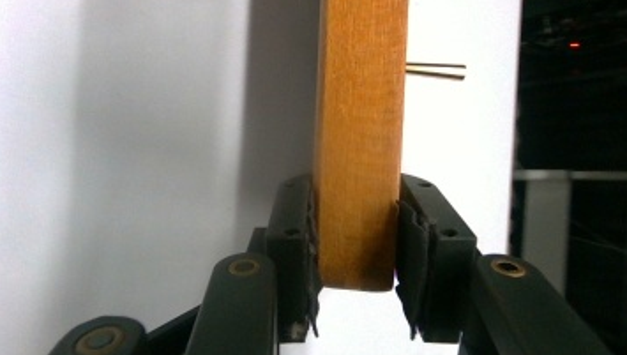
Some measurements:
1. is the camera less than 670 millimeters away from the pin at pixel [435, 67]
Yes
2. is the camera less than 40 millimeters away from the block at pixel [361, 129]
No
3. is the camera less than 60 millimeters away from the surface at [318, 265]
No
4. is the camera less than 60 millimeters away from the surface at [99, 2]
No
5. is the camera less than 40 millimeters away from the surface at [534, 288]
No
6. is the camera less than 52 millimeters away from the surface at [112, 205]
No
